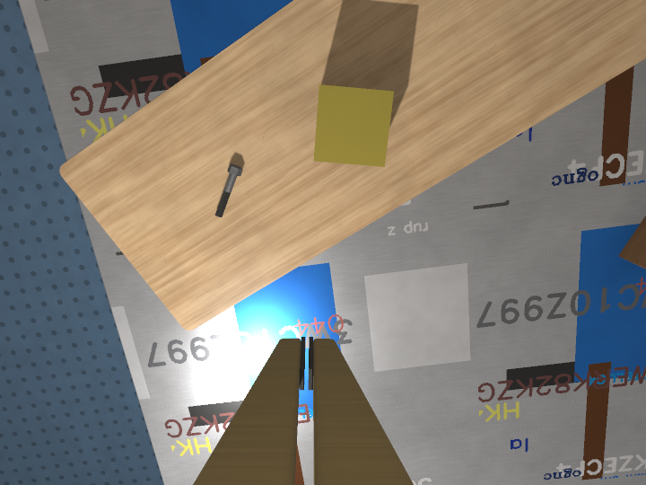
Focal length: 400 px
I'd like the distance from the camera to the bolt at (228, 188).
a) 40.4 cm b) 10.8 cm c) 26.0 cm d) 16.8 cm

a

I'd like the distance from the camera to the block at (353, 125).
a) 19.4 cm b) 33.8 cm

b

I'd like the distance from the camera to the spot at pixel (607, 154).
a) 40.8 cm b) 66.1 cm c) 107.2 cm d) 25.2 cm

a

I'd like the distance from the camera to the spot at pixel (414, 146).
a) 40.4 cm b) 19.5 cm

a

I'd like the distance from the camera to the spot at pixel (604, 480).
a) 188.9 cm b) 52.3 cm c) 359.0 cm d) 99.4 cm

b

